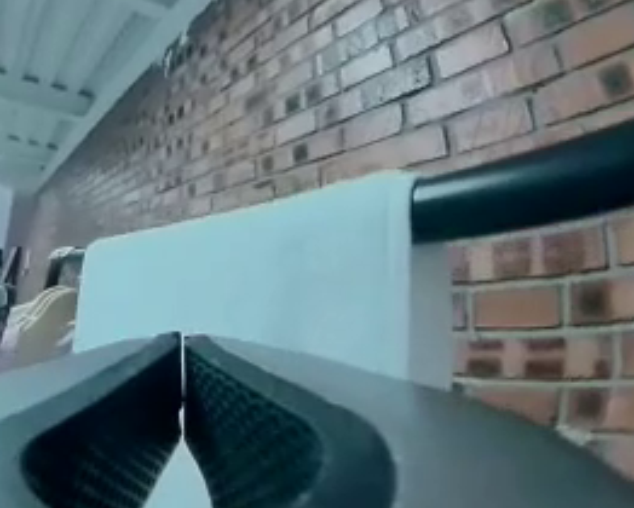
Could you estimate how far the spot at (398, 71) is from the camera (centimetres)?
about 60.2 cm
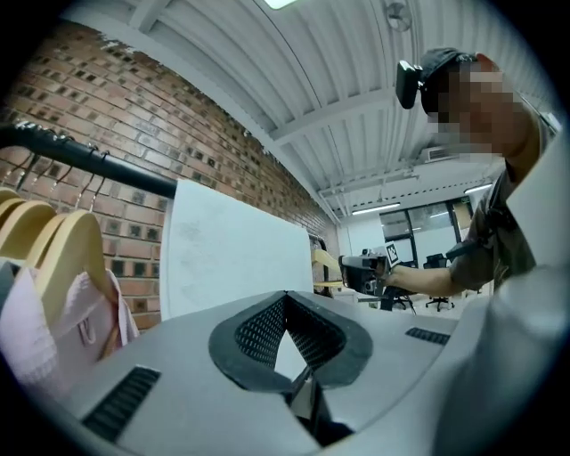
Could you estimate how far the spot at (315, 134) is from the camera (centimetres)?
about 151.4 cm
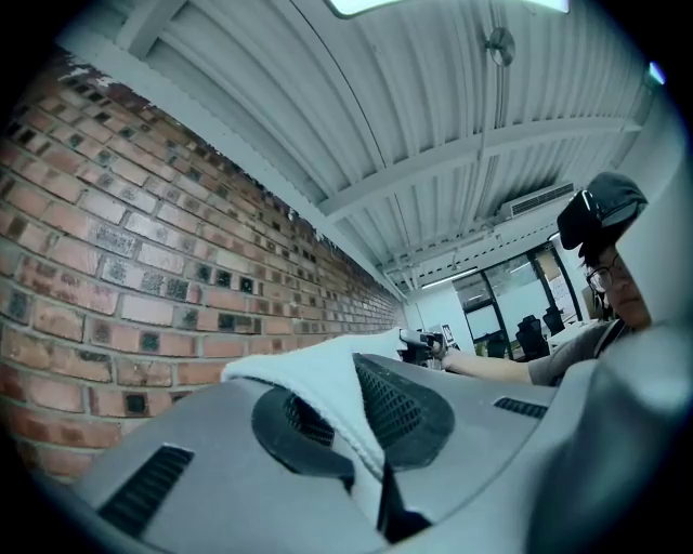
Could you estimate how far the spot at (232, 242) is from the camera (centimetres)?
about 45.0 cm
